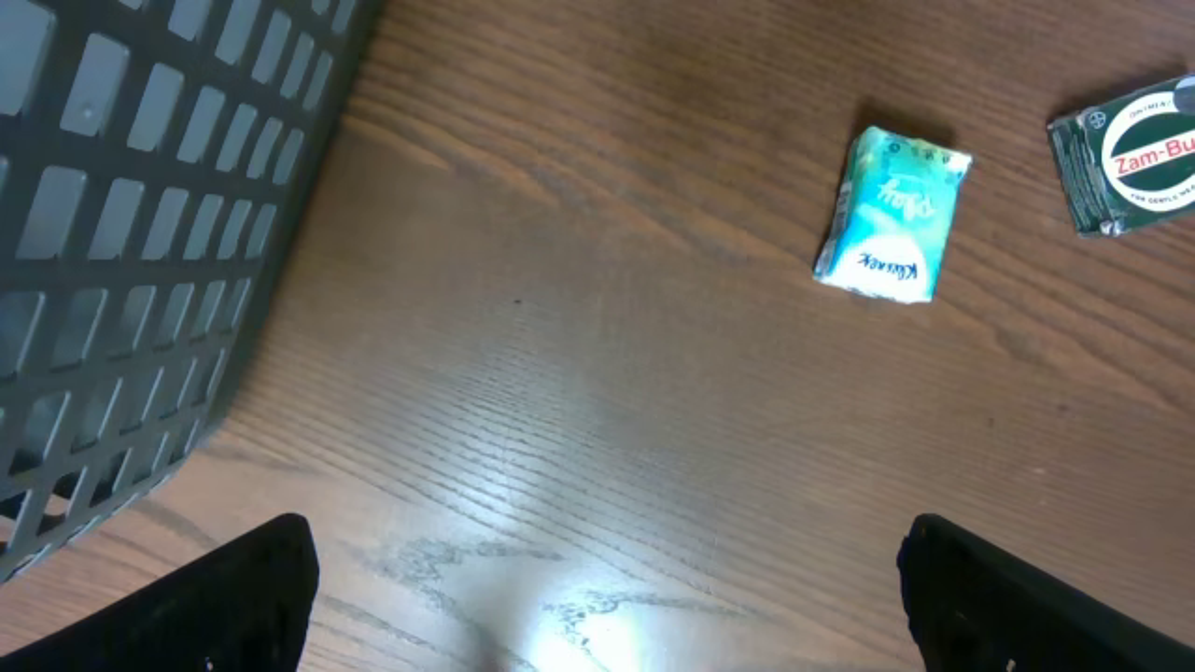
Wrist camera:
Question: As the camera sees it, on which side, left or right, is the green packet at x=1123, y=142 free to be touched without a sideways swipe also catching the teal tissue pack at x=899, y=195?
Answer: right

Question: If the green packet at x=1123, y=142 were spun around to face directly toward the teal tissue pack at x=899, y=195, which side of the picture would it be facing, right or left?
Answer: left

